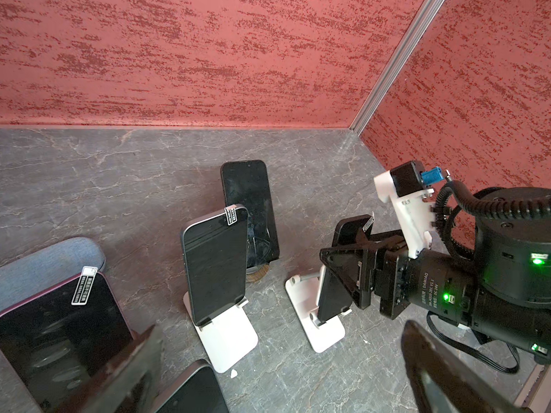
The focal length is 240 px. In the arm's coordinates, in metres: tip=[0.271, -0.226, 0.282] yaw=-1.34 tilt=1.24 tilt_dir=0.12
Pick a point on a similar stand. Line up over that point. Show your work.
Similar stand: pixel (230, 338)
Going straight down, the gripper lands at: (227, 387)
Gap right in the image ≈ 0.017 m
Gap up in the image ≈ 0.067 m
Image right, in the arm's axes = (cos(yaw), sin(yaw)) = (cos(-1.34), sin(-1.34)) = (0.229, -0.973)
Image up, in the arm's axes = (-sin(yaw), cos(yaw)) = (0.973, 0.229)
Move = gap right × image right + gap up × image up = 0.017 × (0.229, -0.973) + 0.067 × (0.973, 0.229) = (0.069, -0.001) m
Goal = tip + move = (0.271, -0.226) + (0.069, -0.001) = (0.340, -0.227) m
Length of the move = √(0.069² + (-0.001)²) = 0.069 m
Lined up already (within 0.02 m)? 0.069 ≥ 0.02, so no
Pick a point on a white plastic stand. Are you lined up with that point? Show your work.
White plastic stand: pixel (324, 334)
Going straight down, the gripper lands at: (227, 387)
Gap right in the image ≈ 0.164 m
Gap up in the image ≈ 0.085 m
Image right, in the arm's axes = (cos(yaw), sin(yaw)) = (cos(-1.34), sin(-1.34)) = (0.229, -0.973)
Image up, in the arm's axes = (-sin(yaw), cos(yaw)) = (0.973, 0.229)
Move = gap right × image right + gap up × image up = 0.164 × (0.229, -0.973) + 0.085 × (0.973, 0.229) = (0.120, -0.140) m
Goal = tip + move = (0.271, -0.226) + (0.120, -0.140) = (0.391, -0.366) m
Length of the move = √(0.120² + (-0.140)²) = 0.184 m
Lined up (within 0.02 m)? 0.184 ≥ 0.02, so no
